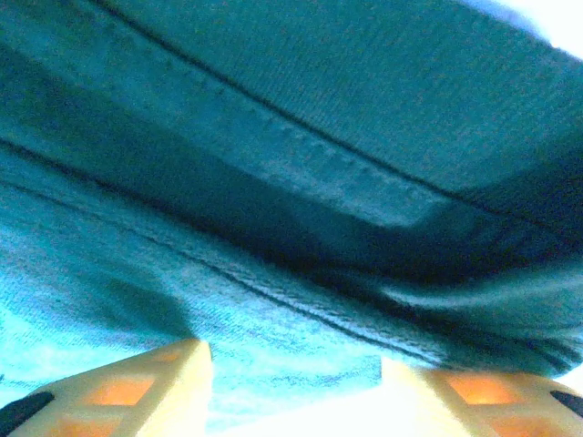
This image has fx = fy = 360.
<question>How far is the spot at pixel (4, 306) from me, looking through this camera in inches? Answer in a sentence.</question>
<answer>The spot at pixel (4, 306) has a depth from the camera of 3.1 in.</answer>
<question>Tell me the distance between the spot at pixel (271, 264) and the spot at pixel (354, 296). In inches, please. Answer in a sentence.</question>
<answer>The spot at pixel (354, 296) lies at a distance from the spot at pixel (271, 264) of about 0.7 in.</answer>
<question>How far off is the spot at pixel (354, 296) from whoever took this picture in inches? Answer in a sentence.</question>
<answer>In camera coordinates, the spot at pixel (354, 296) has a depth of 2.7 in.</answer>
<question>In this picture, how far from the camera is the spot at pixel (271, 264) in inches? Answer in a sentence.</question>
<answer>In this image, the depth of the spot at pixel (271, 264) is roughly 2.6 in.</answer>
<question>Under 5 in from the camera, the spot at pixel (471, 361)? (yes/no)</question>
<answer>yes</answer>
